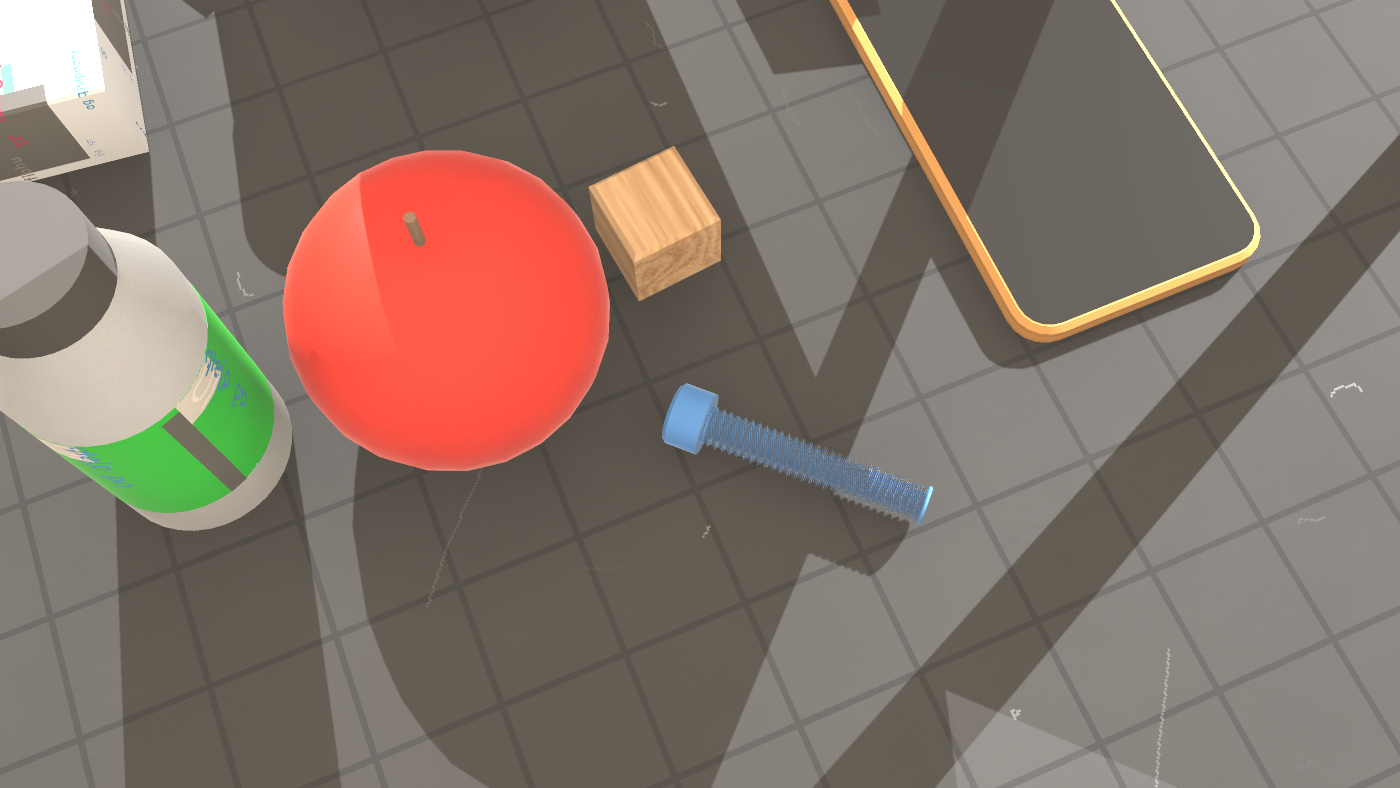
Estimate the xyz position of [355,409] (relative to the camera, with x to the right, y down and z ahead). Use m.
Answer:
(-0.073, 0.003, 0.291)

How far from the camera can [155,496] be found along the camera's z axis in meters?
0.306

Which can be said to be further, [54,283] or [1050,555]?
[1050,555]

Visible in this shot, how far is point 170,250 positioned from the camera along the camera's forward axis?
361mm

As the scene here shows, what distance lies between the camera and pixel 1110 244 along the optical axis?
348mm

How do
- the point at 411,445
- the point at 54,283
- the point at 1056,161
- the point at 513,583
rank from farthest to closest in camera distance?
1. the point at 1056,161
2. the point at 513,583
3. the point at 411,445
4. the point at 54,283

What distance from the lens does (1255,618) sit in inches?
12.61

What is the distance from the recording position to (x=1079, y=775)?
0.308 m

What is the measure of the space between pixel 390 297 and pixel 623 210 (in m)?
0.075

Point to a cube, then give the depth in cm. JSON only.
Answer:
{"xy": [656, 223], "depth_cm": 33.4}

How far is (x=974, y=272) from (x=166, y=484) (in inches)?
8.00

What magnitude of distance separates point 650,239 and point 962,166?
8.7cm

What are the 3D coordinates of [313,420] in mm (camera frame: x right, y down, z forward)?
(-97, 7, 342)

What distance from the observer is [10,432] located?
342 mm

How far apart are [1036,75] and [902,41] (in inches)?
1.46

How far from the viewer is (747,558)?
0.327 metres

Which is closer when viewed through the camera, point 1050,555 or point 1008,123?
point 1050,555

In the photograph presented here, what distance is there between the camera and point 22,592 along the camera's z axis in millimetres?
327
